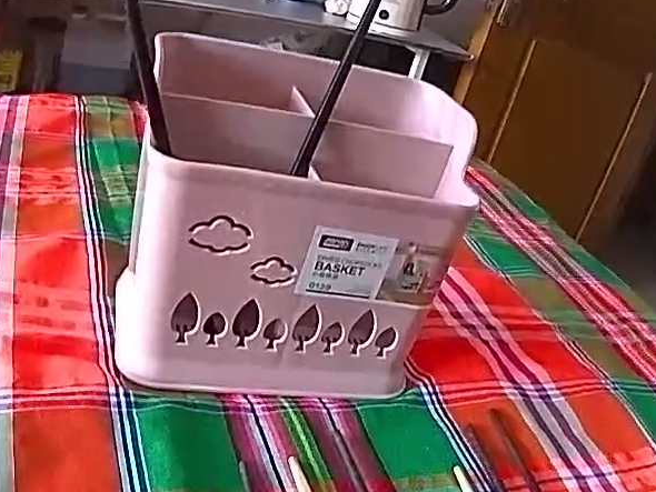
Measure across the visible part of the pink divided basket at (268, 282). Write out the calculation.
True size ≈ 14.0 cm
Opposite edges: (136, 205), (452, 256)
Apparent size = sqrt((452 - 136)^2 + (256 - 205)^2) = 320 px
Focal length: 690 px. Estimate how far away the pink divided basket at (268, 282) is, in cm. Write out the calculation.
Depth = focal length * true size / apparent size = 690 * 14.0 / 320 = 30.2 cm
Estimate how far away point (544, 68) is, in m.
1.434
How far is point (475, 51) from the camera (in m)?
1.345
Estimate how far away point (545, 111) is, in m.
1.526
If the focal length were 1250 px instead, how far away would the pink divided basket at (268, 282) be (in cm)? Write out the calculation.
Depth = focal length * true size / apparent size = 1250 * 14.0 / 320 = 54.7 cm
